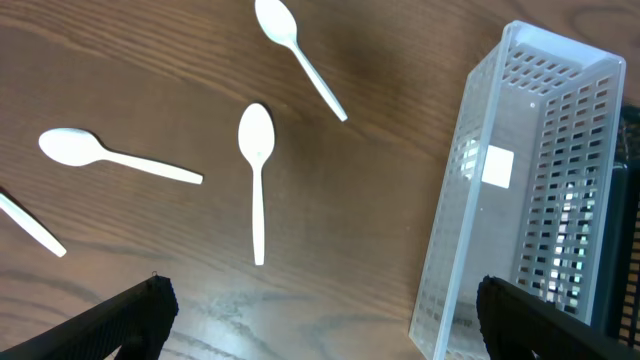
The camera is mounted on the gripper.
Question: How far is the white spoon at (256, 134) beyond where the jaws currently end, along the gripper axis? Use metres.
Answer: approximately 0.265 m

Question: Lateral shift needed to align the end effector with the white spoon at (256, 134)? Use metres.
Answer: left by 0.071 m

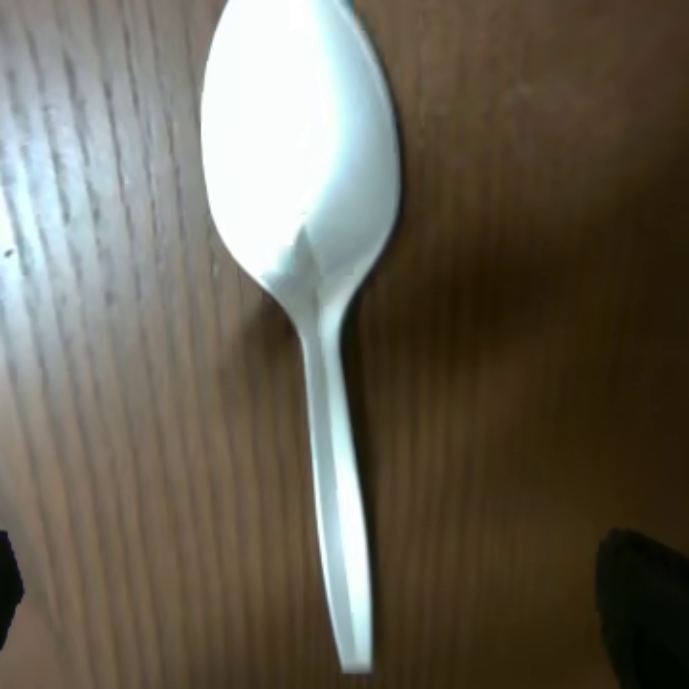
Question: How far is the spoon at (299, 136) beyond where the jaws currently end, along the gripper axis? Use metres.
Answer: approximately 0.050 m

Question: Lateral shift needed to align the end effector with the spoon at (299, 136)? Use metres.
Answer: right by 0.001 m

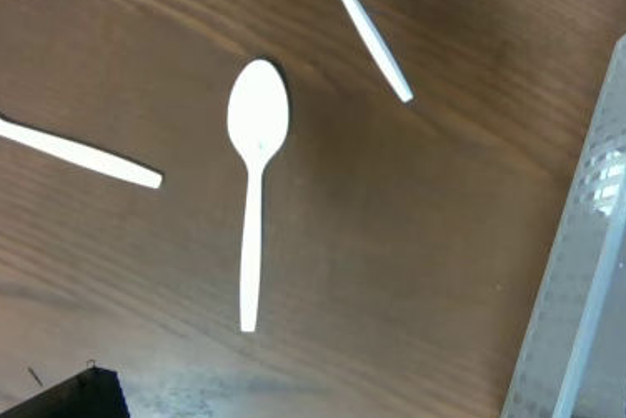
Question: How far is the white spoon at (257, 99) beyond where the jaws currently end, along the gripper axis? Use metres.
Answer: approximately 0.270 m

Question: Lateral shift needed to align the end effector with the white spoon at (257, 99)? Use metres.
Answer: left by 0.072 m

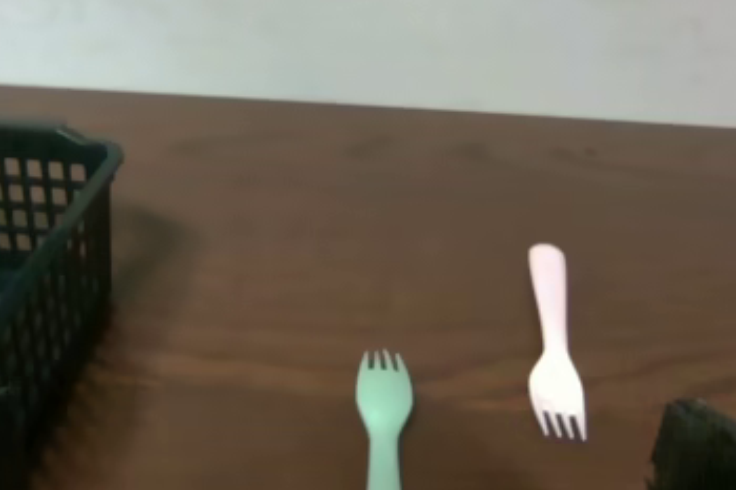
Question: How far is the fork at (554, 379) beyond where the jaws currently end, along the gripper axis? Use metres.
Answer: approximately 0.193 m

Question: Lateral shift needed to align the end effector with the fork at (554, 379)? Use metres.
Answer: right by 0.107 m

